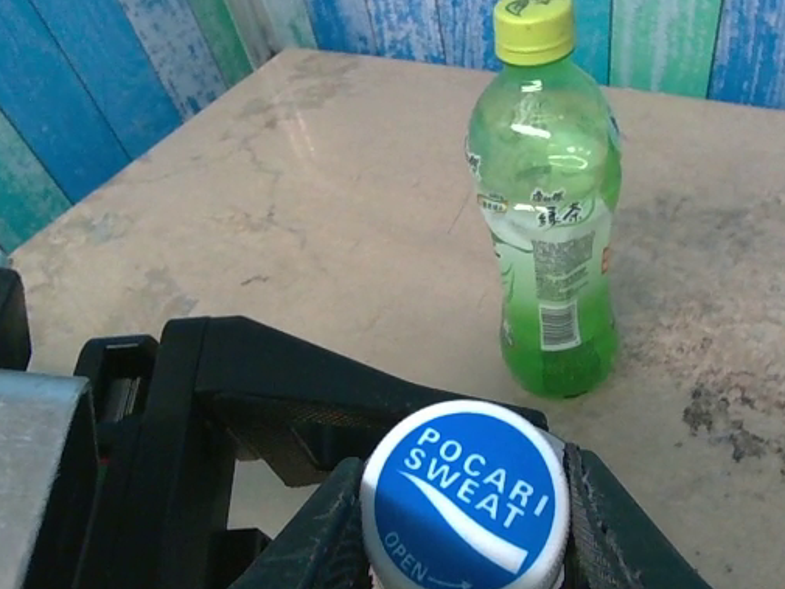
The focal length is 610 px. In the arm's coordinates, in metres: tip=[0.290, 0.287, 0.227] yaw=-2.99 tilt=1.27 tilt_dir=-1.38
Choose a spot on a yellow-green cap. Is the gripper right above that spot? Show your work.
Yellow-green cap: pixel (532, 19)
Going straight down, the gripper lands at: (468, 486)
Error right in the picture ~ 0.024 m
Error up in the picture ~ 0.171 m
Picture right, in the arm's axes = (cos(yaw), sin(yaw)) = (cos(-2.99), sin(-2.99)) = (-0.989, -0.151)
Picture up, in the arm's axes = (-sin(yaw), cos(yaw)) = (0.151, -0.989)
Move = error right * picture right + error up * picture up = 0.024 * (-0.989, -0.151) + 0.171 * (0.151, -0.989) = (0.002, -0.173) m
Goal = tip + move = (0.290, 0.287) + (0.002, -0.173) = (0.292, 0.114) m
Distance to move = sqrt(0.002**2 + (-0.173)**2) = 0.173 m
Lined up (within 0.02 m)? 0.173 >= 0.02, so no
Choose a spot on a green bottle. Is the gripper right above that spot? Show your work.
Green bottle: pixel (543, 143)
Going straight down, the gripper lands at: (468, 486)
Error right in the picture ~ 0.024 m
Error up in the picture ~ 0.161 m
Picture right, in the arm's axes = (cos(yaw), sin(yaw)) = (cos(-2.99), sin(-2.99)) = (-0.989, -0.151)
Picture up, in the arm's axes = (-sin(yaw), cos(yaw)) = (0.151, -0.989)
Move = error right * picture right + error up * picture up = 0.024 * (-0.989, -0.151) + 0.161 * (0.151, -0.989) = (0.001, -0.163) m
Goal = tip + move = (0.290, 0.287) + (0.001, -0.163) = (0.291, 0.124) m
Distance to move = sqrt(0.001**2 + (-0.163)**2) = 0.163 m
Lined up (within 0.02 m)? 0.163 >= 0.02, so no
